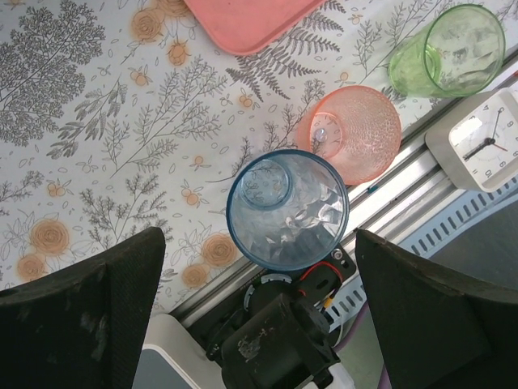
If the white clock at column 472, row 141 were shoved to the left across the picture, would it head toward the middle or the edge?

the middle

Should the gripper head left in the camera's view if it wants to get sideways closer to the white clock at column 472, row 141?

no

